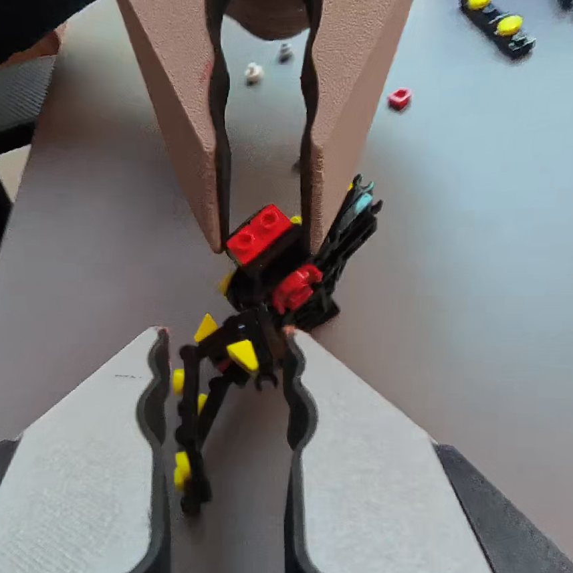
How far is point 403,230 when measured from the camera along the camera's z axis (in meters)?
0.21

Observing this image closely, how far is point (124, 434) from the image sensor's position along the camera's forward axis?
0.09 metres

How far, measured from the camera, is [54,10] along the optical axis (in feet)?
1.04

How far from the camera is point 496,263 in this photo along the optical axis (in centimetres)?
19.5

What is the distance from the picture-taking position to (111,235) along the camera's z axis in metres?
0.25

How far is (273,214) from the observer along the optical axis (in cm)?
13.9

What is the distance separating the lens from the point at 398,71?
0.26m

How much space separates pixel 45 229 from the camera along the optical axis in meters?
0.26

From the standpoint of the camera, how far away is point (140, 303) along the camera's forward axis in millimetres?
220
